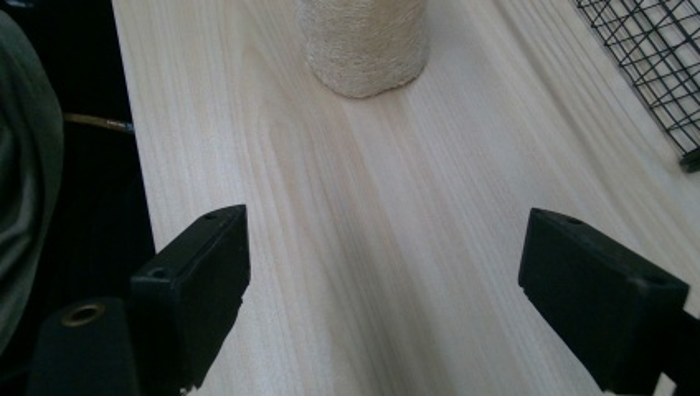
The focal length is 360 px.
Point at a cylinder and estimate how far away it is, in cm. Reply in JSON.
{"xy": [365, 35], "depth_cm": 14.8}
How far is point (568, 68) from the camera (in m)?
0.183
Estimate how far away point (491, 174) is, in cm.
17.0
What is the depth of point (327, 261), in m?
0.163
